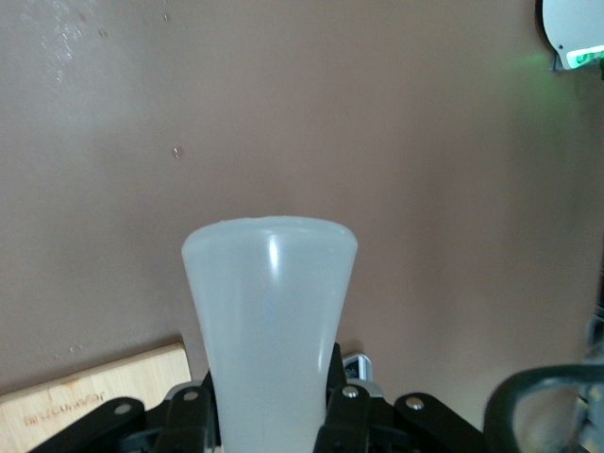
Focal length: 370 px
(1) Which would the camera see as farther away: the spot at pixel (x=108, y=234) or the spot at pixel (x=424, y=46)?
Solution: spot at pixel (x=424, y=46)
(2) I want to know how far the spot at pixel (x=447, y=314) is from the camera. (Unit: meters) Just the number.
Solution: 0.60
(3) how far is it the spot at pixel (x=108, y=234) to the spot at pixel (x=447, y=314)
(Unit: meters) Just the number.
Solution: 0.51
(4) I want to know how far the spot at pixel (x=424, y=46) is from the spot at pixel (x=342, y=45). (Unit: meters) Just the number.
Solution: 0.12
